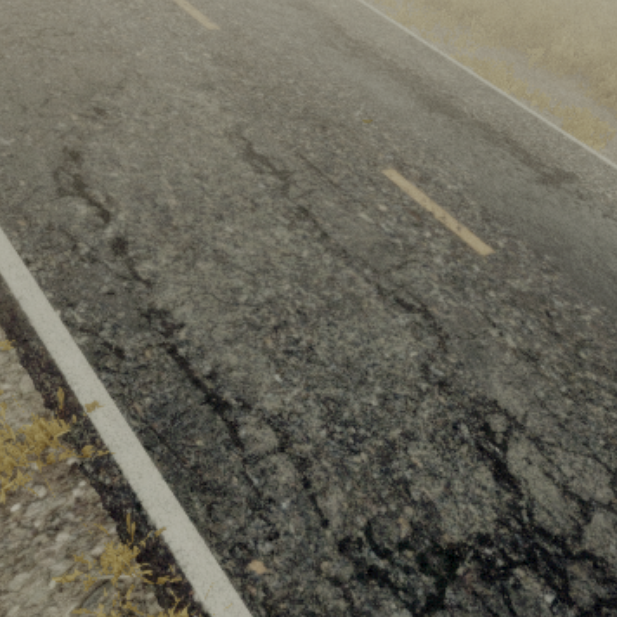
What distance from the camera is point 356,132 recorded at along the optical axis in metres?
6.54

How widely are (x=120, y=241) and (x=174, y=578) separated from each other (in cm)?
273

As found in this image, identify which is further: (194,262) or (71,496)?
(194,262)

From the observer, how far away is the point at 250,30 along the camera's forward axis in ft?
26.7

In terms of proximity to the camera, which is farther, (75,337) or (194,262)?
(194,262)

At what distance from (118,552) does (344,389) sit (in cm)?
171

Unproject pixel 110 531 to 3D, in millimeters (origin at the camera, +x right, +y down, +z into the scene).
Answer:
(-1097, 1260, 3075)

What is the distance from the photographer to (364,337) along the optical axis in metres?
4.21

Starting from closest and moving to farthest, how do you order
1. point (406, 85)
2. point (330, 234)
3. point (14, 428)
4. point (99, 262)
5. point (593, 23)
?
point (14, 428), point (99, 262), point (330, 234), point (406, 85), point (593, 23)

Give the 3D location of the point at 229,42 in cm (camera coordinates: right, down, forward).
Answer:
(-95, -331, 768)

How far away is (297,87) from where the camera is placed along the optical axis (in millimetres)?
7099

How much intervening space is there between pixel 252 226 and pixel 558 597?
3.68 metres

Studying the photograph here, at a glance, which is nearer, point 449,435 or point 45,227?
point 449,435

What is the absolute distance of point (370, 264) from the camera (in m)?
4.85

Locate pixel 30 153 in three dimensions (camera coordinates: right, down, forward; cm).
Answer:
(-240, -130, 532)

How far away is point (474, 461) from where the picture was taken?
11.5 feet

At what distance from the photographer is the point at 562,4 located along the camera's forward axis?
43.5ft

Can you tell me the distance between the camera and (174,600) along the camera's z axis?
280cm

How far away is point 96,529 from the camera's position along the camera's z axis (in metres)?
3.08

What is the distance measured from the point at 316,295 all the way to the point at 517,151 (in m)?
4.12

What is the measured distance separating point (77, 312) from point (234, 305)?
3.55ft

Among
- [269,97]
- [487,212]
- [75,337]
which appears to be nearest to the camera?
[75,337]

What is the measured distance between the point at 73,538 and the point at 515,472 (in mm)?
2708
